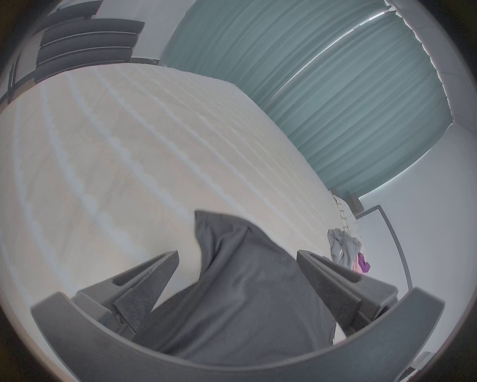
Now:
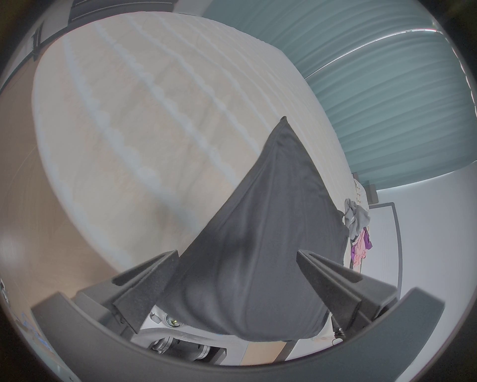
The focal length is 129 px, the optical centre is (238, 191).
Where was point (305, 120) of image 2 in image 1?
[257, 159]
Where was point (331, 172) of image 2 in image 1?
[303, 212]
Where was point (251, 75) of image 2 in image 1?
[163, 126]
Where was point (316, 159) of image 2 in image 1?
[277, 210]
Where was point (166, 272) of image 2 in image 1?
on the gripper
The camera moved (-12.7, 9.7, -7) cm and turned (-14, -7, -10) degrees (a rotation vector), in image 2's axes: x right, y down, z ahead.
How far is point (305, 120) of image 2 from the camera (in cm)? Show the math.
In image 1: (257, 159)
Lens distortion: too large to triangulate
Depth: about 42.0 cm
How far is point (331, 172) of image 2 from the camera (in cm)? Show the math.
In image 1: (303, 212)
Lens distortion: too large to triangulate
Depth: about 48.6 cm
